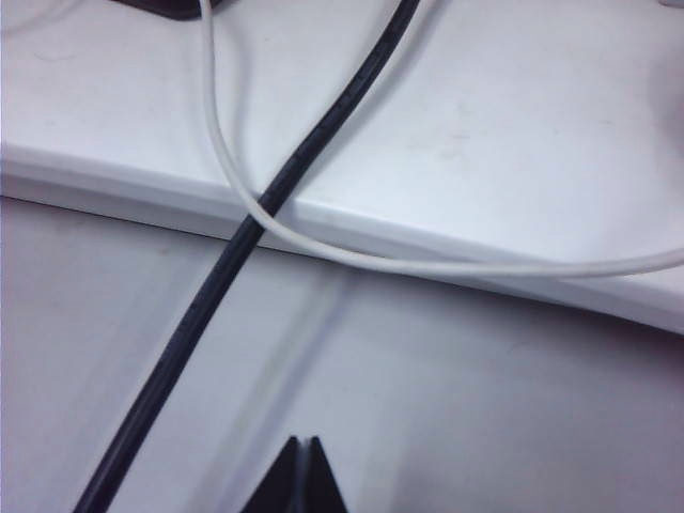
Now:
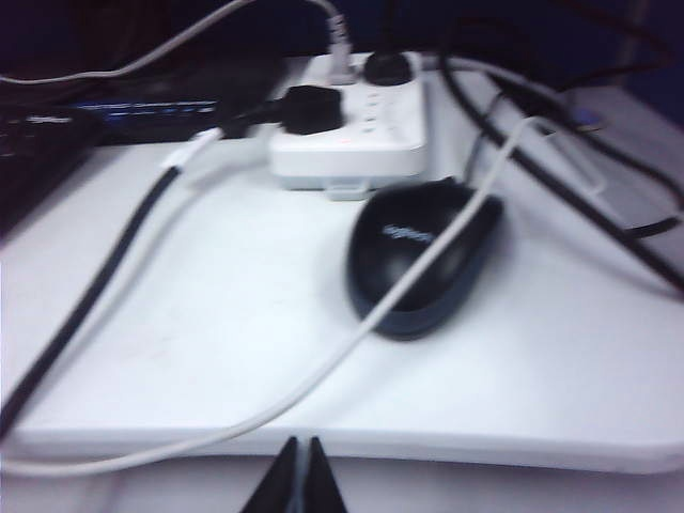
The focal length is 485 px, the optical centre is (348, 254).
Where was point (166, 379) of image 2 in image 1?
[465, 186]
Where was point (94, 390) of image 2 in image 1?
[379, 178]
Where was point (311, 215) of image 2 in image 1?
[629, 21]
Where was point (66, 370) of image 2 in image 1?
[342, 147]
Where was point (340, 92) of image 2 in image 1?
out of view
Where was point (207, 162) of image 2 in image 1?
out of view
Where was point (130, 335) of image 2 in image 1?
[412, 123]
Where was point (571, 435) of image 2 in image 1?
out of view
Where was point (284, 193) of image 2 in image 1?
out of view
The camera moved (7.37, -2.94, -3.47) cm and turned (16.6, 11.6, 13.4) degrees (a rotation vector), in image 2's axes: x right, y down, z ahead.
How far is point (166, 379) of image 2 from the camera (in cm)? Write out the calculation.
In image 1: (465, 186)
Lens distortion: small
Corrected for the turn = (465, 186) rotated by (-16.6, -11.6, -13.4) degrees = (363, 313)
Disparity in x = 363 − 166 = 197 px
Pixels from centre = 363 − 348 = 15 px
Depth = (focal length × move right − pixels from centre × move ahead) ÷ disparity = (485 × 7.37 − 15 × (-3.47)) ÷ 197 = (3574.45 − (-52.05)) ÷ 197 = 3626.5 ÷ 197 = 18.4 cm
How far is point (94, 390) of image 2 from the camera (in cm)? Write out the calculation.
In image 1: (379, 178)
Lens distortion: small
Corrected for the turn = (379, 178) rotated by (-16.6, -11.6, -13.4) degrees = (279, 325)
Disparity in x = 279 − 94 = 185 px
Pixels from centre = 279 − 348 = -69 px
Depth = (focal length × move right − pixels from centre × move ahead) ÷ disparity = (485 × 7.37 − (-69) × (-3.47)) ÷ 185 = (3574.45 − 239.43) ÷ 185 = 3335.02 ÷ 185 = 18.0 cm
